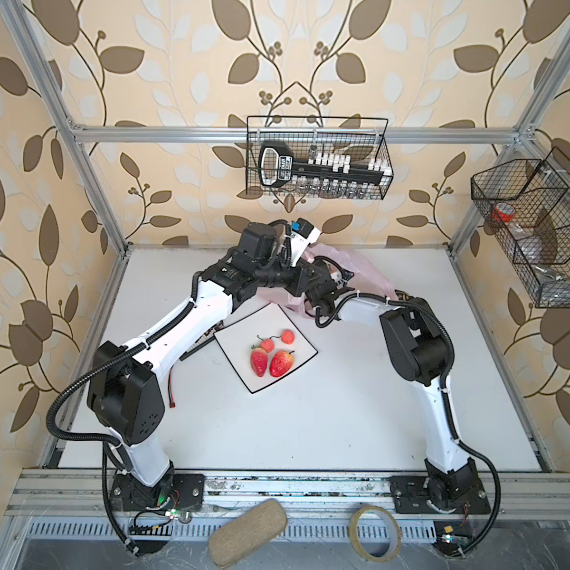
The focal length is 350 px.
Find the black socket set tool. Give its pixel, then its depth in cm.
(278, 166), 85.9 cm
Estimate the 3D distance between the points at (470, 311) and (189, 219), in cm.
93.9
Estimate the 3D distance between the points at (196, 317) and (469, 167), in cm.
93.8
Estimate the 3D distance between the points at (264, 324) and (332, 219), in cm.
43.4
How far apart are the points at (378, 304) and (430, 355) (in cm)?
13.2
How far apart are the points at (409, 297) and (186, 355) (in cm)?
67.5
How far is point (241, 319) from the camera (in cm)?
103.3
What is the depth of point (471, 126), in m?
0.932
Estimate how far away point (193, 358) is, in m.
0.968
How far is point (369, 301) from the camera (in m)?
0.715
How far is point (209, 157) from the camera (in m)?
1.001
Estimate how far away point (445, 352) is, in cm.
61.1
